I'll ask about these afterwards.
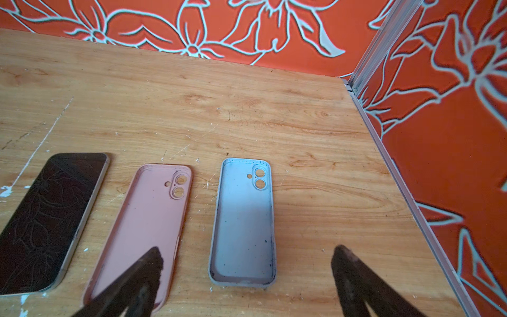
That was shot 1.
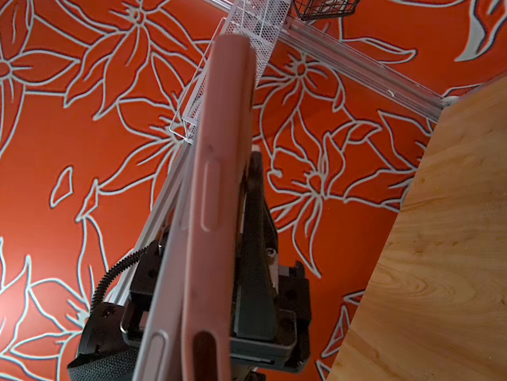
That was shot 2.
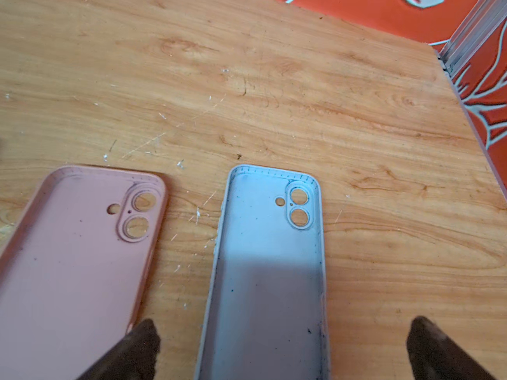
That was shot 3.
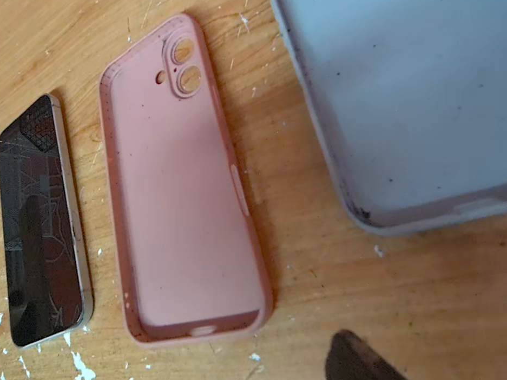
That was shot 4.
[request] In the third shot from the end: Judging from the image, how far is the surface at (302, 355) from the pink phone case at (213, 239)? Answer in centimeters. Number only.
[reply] 12.1
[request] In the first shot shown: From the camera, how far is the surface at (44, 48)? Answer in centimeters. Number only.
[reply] 38.4
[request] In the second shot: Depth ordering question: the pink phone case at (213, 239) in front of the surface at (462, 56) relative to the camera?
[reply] yes
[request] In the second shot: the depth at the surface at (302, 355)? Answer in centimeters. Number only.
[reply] 16.6
